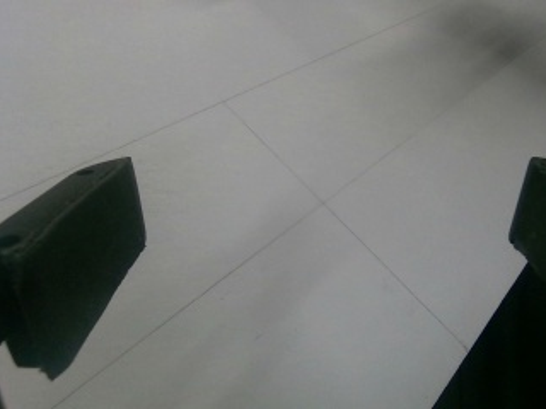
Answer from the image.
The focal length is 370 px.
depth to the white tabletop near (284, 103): 25 centimeters
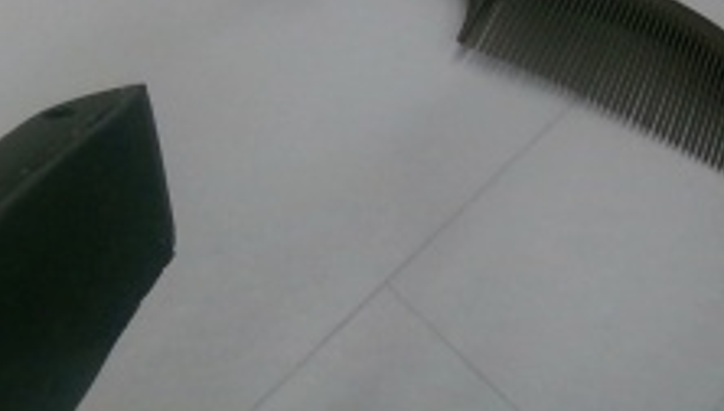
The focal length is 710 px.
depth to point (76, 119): 8 centimeters
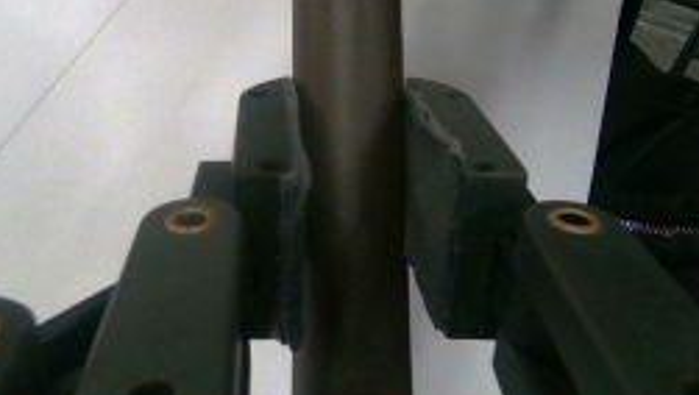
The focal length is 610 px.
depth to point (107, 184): 20 centimeters
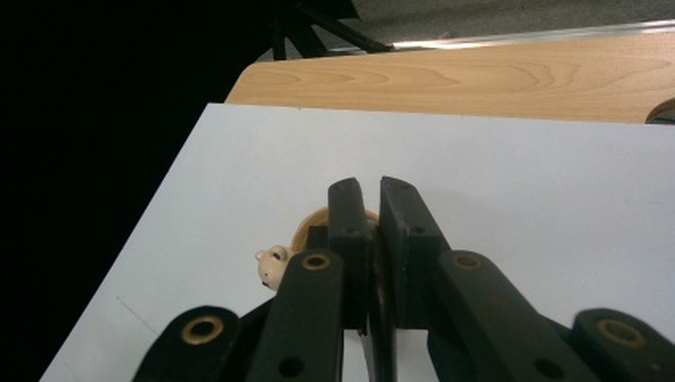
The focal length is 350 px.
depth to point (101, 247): 103 centimeters
